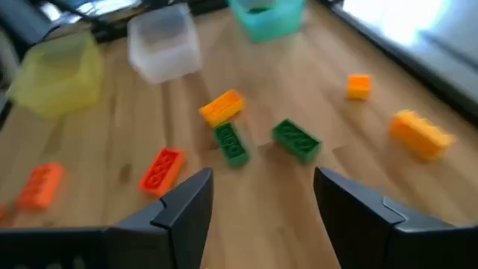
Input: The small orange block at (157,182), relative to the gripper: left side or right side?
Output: left
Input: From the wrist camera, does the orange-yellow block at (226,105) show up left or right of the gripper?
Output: left
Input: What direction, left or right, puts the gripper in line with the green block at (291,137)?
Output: right
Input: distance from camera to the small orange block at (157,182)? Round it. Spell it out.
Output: twelve inches
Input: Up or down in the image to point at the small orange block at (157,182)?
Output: down
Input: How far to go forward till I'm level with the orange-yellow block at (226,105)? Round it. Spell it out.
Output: eleven inches
